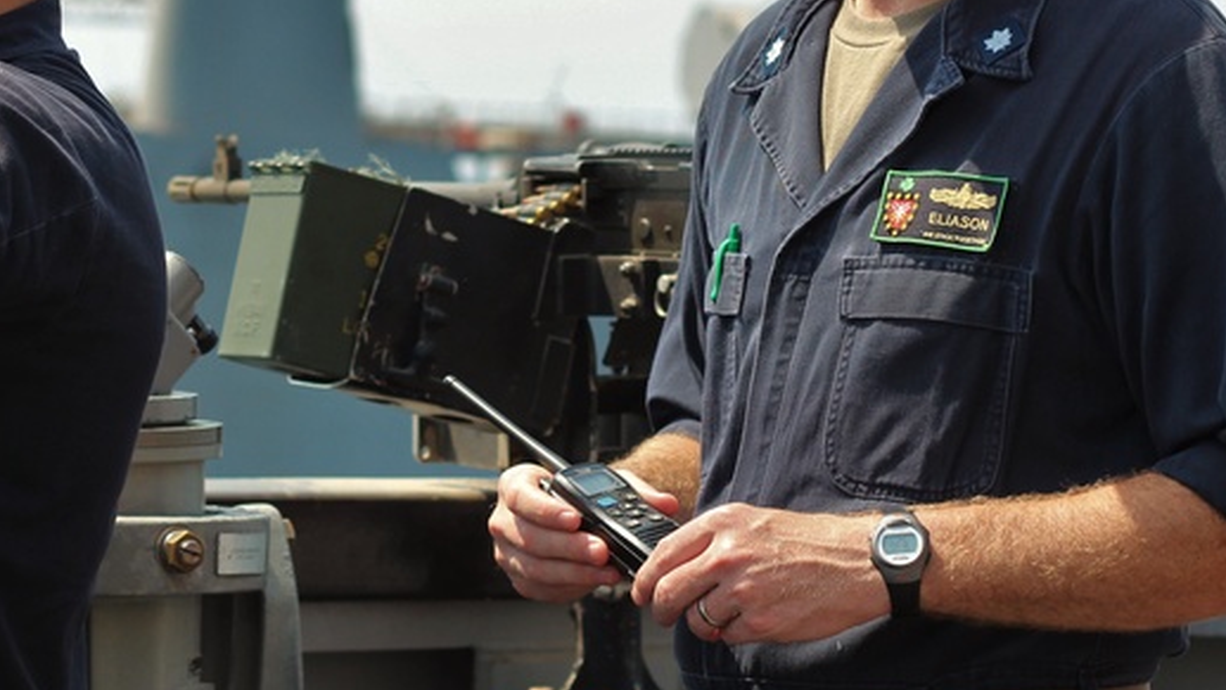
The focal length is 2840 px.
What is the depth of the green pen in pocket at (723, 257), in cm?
249.8
